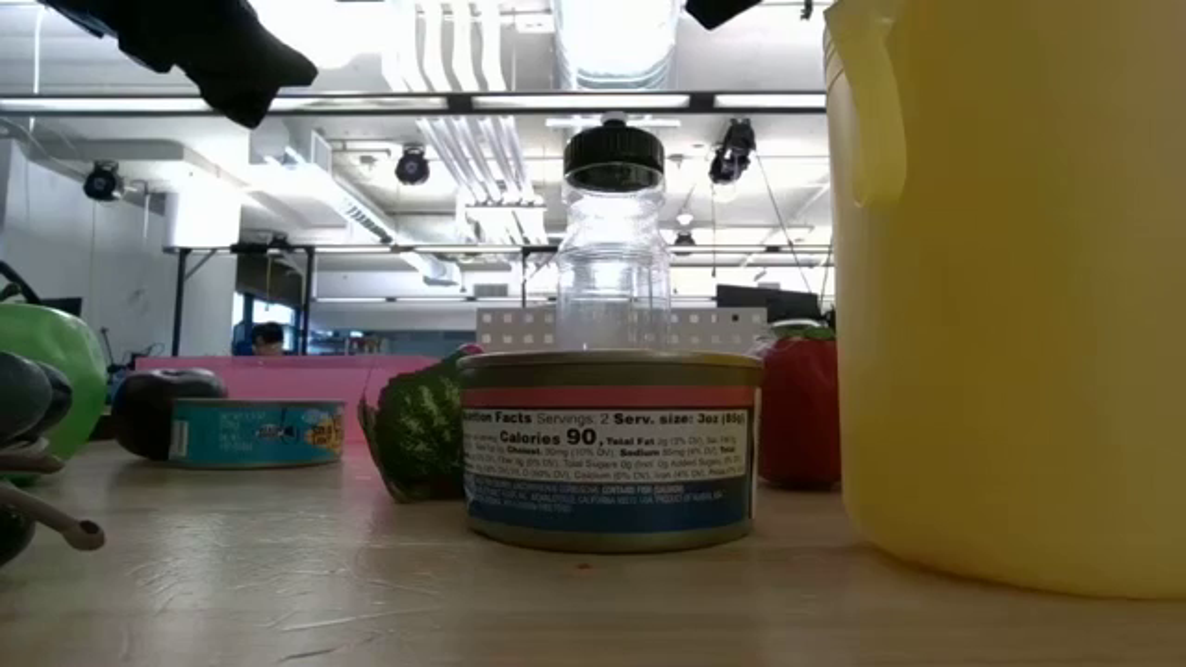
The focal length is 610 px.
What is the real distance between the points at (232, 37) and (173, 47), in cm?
2.8
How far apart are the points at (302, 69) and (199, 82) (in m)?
0.070
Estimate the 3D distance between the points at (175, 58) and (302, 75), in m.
0.064
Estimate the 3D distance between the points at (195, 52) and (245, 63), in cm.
2.3
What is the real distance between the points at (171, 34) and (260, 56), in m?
0.042
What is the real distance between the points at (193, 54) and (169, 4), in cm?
2.5
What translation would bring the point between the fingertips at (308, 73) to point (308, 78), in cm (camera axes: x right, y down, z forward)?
0.0, 0.3, 0.1
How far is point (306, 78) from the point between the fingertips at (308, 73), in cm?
0.5
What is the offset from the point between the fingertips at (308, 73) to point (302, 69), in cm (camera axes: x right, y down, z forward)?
-0.1, 0.0, -0.5
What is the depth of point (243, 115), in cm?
40.8
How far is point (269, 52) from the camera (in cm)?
32.7
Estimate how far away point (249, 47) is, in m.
0.324
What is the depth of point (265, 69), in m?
0.327
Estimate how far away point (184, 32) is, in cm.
31.7
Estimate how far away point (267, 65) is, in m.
0.327
